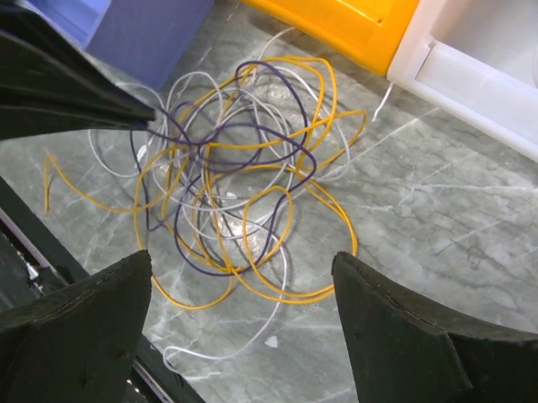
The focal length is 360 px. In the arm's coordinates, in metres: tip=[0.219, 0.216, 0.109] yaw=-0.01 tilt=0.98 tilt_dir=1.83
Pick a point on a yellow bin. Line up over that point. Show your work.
Yellow bin: at (365, 29)
Going straight down, the gripper lands at: (302, 250)
Offset right in the picture ≈ 0.047 m
Offset up in the picture ≈ 0.120 m
Picture right, in the arm's axes = (cos(yaw), sin(yaw)) = (cos(-0.01), sin(-0.01)) = (1.000, -0.010)
Picture up, in the arm's axes = (-sin(yaw), cos(yaw)) = (0.010, 1.000)
Move = offset right · picture right + offset up · picture up = 0.047 · (1.000, -0.010) + 0.120 · (0.010, 1.000) = (0.048, 0.120) m
New position = tip + move = (0.219, 0.216) + (0.048, 0.120) = (0.267, 0.336) m
Distance to move = √(0.048² + 0.120²) = 0.129 m
Lined up already (within 0.02 m)? 0.129 ≥ 0.02, so no
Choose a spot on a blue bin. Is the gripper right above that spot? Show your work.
Blue bin: at (141, 36)
Going straight down, the gripper lands at: (302, 250)
Offset right in the picture ≈ -0.093 m
Offset up in the picture ≈ 0.140 m
Picture right, in the arm's axes = (cos(yaw), sin(yaw)) = (cos(-0.01), sin(-0.01)) = (1.000, -0.010)
Picture up, in the arm's axes = (-sin(yaw), cos(yaw)) = (0.010, 1.000)
Move = offset right · picture right + offset up · picture up = -0.093 · (1.000, -0.010) + 0.140 · (0.010, 1.000) = (-0.092, 0.141) m
New position = tip + move = (0.219, 0.216) + (-0.092, 0.141) = (0.127, 0.357) m
Distance to move = √((-0.092)² + 0.141²) = 0.168 m
Lined up (within 0.02 m)? 0.168 ≥ 0.02, so no
